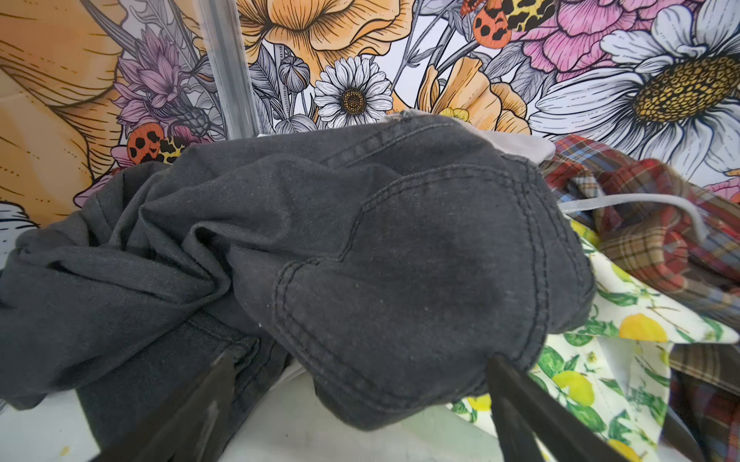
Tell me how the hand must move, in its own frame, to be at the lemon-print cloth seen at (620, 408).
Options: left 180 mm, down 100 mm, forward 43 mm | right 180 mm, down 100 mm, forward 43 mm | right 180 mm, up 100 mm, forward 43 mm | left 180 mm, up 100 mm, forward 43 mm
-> right 180 mm, down 100 mm, forward 43 mm
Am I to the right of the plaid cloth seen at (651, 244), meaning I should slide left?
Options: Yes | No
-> No
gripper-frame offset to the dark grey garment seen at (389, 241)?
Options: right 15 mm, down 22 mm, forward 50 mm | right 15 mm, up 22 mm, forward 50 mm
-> right 15 mm, up 22 mm, forward 50 mm
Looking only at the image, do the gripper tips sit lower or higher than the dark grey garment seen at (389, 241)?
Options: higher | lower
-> lower
